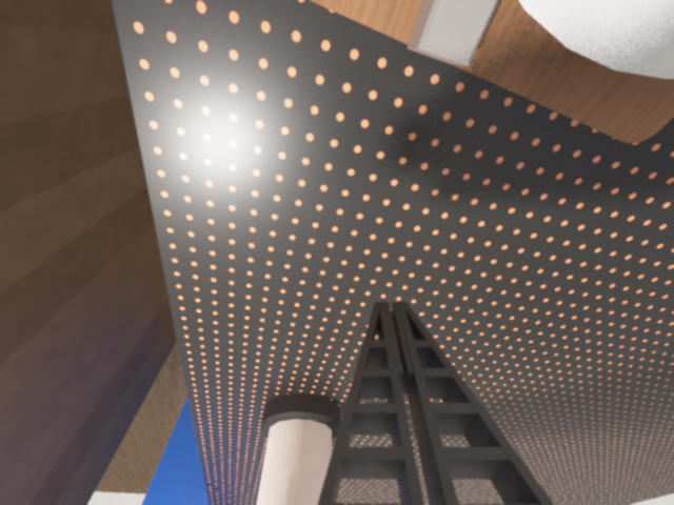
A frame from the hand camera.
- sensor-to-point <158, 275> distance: 85.6 cm
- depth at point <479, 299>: 20.0 cm
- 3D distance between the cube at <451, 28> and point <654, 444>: 62.9 cm
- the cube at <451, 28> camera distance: 8.9 cm
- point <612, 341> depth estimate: 23.4 cm
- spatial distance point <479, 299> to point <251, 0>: 21.5 cm
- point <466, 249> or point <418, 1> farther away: Point <466, 249>
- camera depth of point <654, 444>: 38.9 cm
